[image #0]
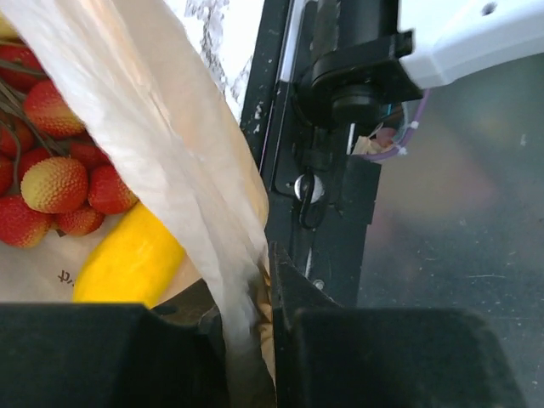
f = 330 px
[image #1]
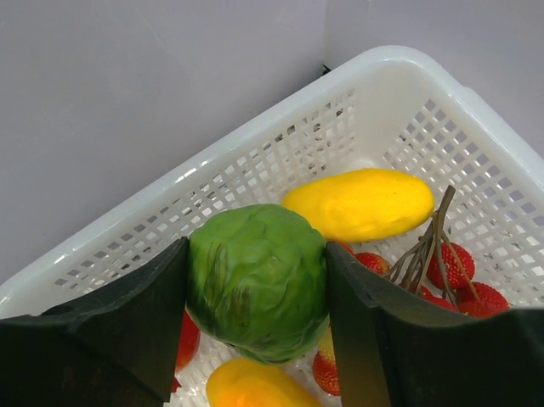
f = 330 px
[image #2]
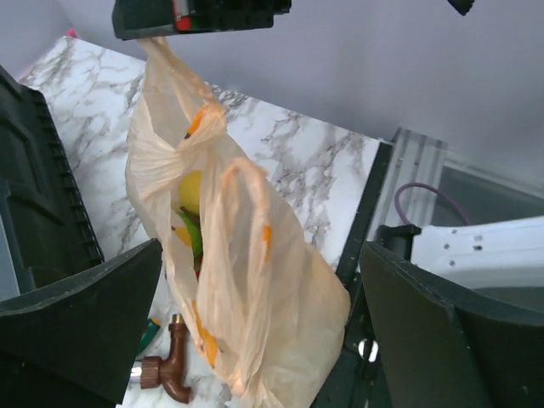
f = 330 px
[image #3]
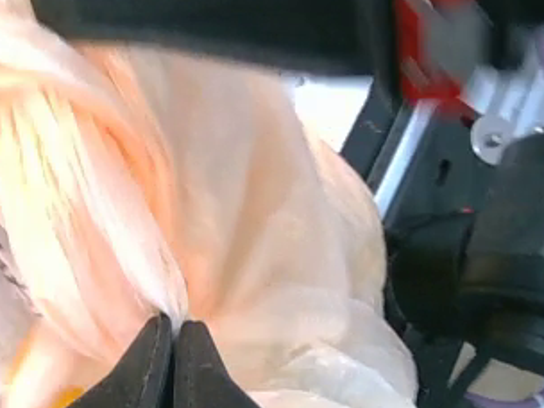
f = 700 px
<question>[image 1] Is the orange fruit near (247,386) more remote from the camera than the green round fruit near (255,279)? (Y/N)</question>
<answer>Y</answer>
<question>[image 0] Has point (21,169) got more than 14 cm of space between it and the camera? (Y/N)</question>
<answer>Y</answer>
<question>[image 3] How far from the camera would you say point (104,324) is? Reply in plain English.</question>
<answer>That's 14 cm.</answer>
